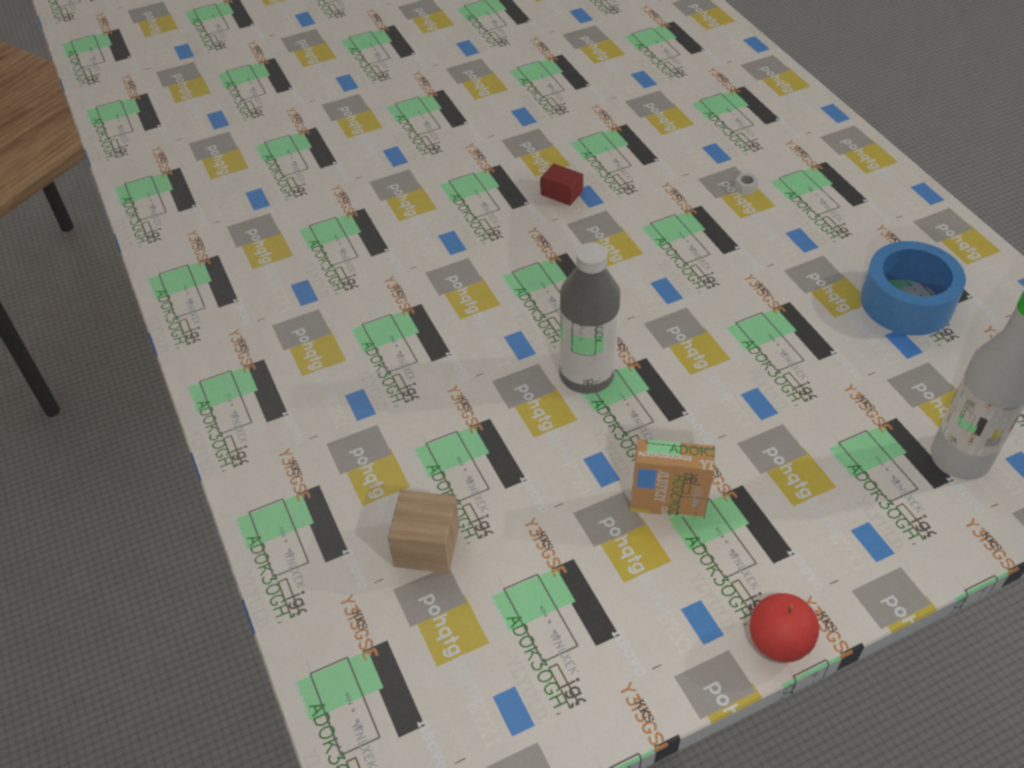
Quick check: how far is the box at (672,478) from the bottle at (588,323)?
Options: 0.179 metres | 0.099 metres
0.179 metres
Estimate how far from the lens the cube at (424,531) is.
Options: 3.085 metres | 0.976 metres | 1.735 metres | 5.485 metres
0.976 metres
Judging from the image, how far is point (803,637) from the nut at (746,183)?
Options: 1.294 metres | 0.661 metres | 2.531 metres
0.661 metres
